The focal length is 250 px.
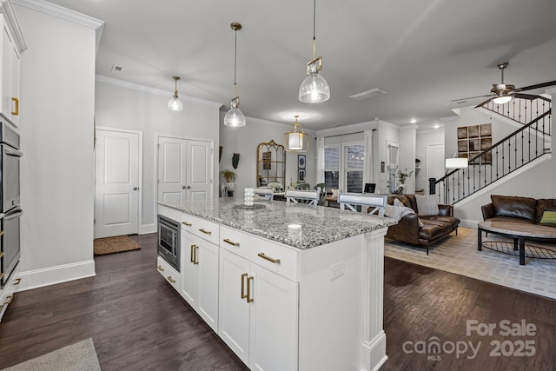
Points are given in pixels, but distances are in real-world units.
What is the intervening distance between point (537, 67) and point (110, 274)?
263 inches

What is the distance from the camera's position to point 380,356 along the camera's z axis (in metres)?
1.62

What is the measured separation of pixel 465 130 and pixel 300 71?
5491 mm

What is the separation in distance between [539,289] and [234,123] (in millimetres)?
3901

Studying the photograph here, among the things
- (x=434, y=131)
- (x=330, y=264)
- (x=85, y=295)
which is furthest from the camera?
(x=434, y=131)

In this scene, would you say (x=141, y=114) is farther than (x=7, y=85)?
Yes

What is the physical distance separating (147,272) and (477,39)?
4991mm

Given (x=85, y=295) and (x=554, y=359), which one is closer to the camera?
(x=554, y=359)

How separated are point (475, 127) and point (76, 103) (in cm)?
850

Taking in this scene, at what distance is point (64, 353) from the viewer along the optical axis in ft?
5.48

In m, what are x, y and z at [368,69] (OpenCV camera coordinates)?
(1.45, -1.85, 4.02)

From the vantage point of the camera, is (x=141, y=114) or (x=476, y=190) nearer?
(x=141, y=114)

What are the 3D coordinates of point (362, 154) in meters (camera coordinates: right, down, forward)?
(2.69, -0.99, 7.95)

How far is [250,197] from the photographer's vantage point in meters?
2.36

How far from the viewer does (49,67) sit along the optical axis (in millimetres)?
2680

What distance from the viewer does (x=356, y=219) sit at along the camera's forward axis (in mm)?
1786

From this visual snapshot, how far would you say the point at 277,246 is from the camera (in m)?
1.28

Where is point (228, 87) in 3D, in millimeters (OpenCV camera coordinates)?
(-939, -1878, 4797)

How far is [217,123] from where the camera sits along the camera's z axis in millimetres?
5836

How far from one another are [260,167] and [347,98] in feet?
10.4

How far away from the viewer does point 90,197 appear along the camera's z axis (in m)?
2.93

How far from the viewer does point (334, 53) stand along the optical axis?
351cm

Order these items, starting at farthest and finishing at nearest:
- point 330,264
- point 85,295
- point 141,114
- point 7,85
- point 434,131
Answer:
1. point 434,131
2. point 141,114
3. point 85,295
4. point 7,85
5. point 330,264
